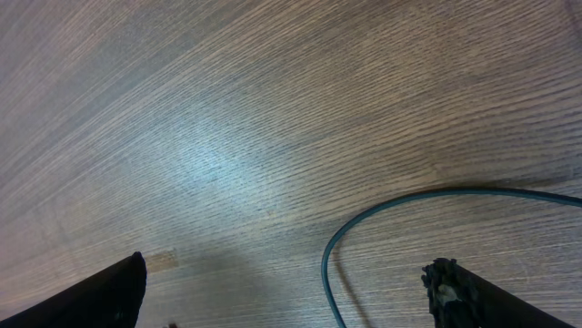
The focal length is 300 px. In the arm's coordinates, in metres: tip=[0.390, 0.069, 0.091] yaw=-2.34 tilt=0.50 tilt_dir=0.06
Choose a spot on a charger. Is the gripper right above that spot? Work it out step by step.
Charger: at (358, 216)
Where the gripper would land: (348, 202)
Error right in the picture ~ 0.006 m
Error up in the picture ~ -0.008 m
Picture right, in the arm's axes = (cos(yaw), sin(yaw)) = (cos(-2.34), sin(-2.34)) = (-0.696, -0.718)
Picture up, in the arm's axes = (-sin(yaw), cos(yaw)) = (0.718, -0.696)
Move = error right * picture right + error up * picture up = 0.006 * (-0.696, -0.718) + (-0.008) * (0.718, -0.696) = (-0.010, 0.001) m
New position = tip + move = (0.390, 0.069) + (-0.010, 0.001) = (0.380, 0.070) m
Length of the move = sqrt((-0.010)**2 + 0.001**2) = 0.010 m
Lined up (within 0.02 m)? 0.010 < 0.02, so yes
